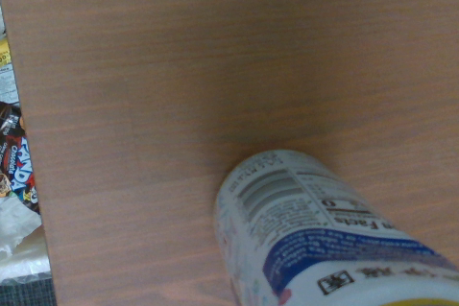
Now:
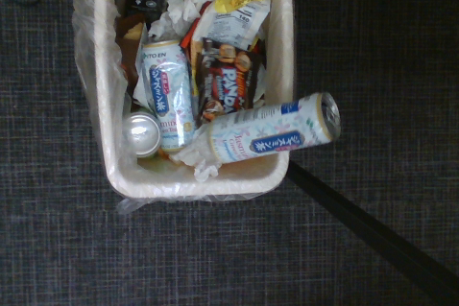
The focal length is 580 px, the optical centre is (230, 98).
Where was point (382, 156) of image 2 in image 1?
hidden
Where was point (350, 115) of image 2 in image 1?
hidden
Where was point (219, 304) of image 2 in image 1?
out of view
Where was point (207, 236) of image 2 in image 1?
hidden
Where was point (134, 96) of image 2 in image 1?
out of view
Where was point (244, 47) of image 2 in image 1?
hidden
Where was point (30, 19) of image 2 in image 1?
out of view
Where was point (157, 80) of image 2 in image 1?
out of view
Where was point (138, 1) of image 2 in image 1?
out of view
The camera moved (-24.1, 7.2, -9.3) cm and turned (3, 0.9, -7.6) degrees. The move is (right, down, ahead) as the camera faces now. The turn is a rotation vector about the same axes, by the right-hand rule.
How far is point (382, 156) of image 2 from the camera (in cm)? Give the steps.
Match in image 1: hidden, so can't triangulate
Estimated depth ≈ 115.0 cm
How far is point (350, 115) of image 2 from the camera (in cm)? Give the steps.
Match in image 1: hidden, so can't triangulate
Estimated depth ≈ 113.4 cm
